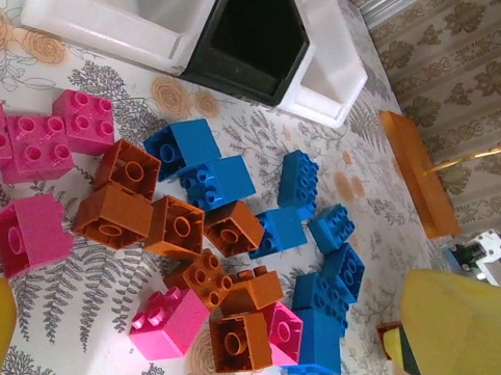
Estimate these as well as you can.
Q1. If the orange-brown lego at <233, 229> were put where the pink brick at <32, 239> is and the pink brick at <32, 239> where the orange-brown lego at <233, 229> is, would the pink brick at <32, 239> be moving away from the camera?
A1. yes

Q2. If the robot collected items in top-down order as shown in the photo, which of the orange-brown lego at <233, 229> or the pink lego at <164, 329> would be collected later?
A2. the pink lego

Q3. To close the gap between the pink brick at <32, 239> and the orange-brown lego at <233, 229> by moving only the orange-brown lego at <233, 229>, which way should the arm slide it in the image, left or right?
A3. left

Q4. False or true: from the camera, it is false that the pink lego at <164, 329> is left of the pink brick at <32, 239>?
A4. true

Q5. If they were matching objects, which would take up more pixels in this wrist-camera shot, the orange-brown lego at <233, 229> or the pink brick at <32, 239>?
A5. the pink brick

